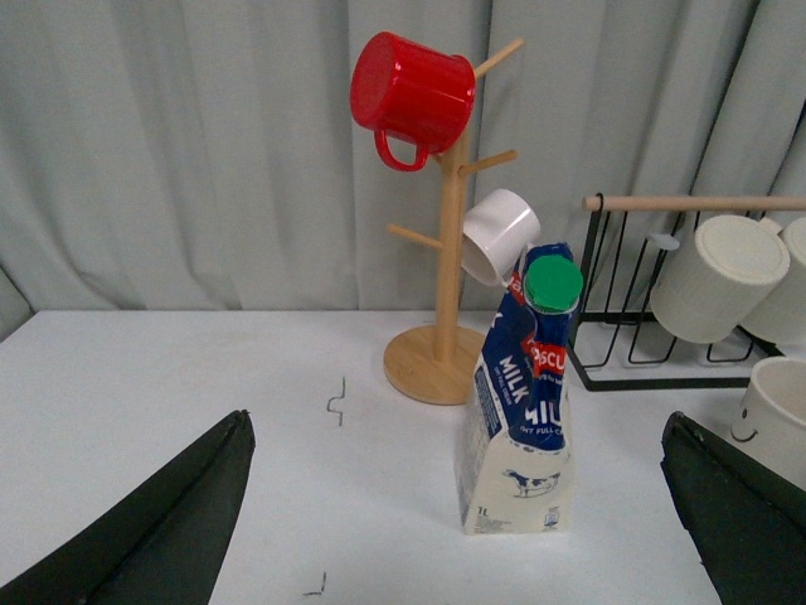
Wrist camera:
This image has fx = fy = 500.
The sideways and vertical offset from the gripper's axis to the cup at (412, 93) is 0.002 m to the left and 0.026 m up.
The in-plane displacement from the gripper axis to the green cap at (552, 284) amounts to 0.070 m to the right and 0.051 m down.
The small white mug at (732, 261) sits 0.406 m from the gripper's fingertips.
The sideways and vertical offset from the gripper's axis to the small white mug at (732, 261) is 0.261 m to the right and 0.100 m down.
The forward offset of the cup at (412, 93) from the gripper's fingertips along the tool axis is 0.294 m.
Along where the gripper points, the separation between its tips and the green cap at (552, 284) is 0.159 m.
